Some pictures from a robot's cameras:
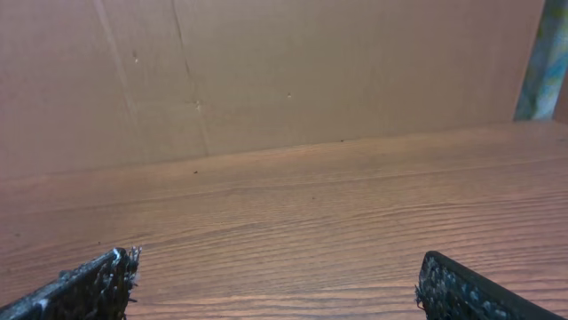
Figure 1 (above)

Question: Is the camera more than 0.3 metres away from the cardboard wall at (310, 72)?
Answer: yes

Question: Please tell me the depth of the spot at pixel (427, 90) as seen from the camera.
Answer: ~0.598 metres

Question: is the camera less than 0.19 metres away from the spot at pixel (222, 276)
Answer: no

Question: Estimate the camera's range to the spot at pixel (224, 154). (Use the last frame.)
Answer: ~0.656 metres

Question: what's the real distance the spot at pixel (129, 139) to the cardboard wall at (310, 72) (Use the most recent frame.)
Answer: ~0.424 metres

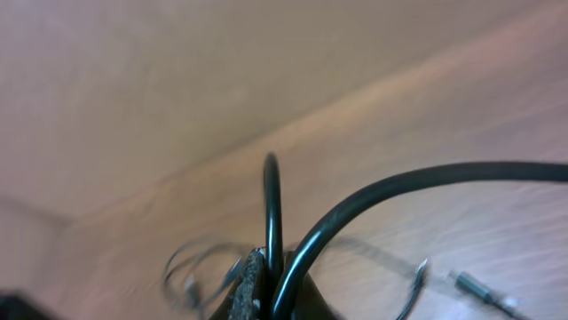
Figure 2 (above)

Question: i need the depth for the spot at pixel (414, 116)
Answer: ~0.421 metres

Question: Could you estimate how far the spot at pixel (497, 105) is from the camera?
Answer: ~0.361 metres

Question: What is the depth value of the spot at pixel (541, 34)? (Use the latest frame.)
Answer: ~0.374 metres

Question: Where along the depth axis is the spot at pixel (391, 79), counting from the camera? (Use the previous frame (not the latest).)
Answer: ~0.589 metres

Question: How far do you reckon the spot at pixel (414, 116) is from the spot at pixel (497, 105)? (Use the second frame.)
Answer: ~0.098 metres

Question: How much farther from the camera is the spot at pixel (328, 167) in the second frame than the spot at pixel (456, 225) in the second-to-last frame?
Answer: 0.109 metres

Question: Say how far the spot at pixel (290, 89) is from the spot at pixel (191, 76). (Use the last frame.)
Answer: ~0.174 metres

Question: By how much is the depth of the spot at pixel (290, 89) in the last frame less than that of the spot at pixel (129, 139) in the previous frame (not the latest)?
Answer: 0.125 metres

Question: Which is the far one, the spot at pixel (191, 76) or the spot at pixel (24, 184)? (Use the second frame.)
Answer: the spot at pixel (24, 184)

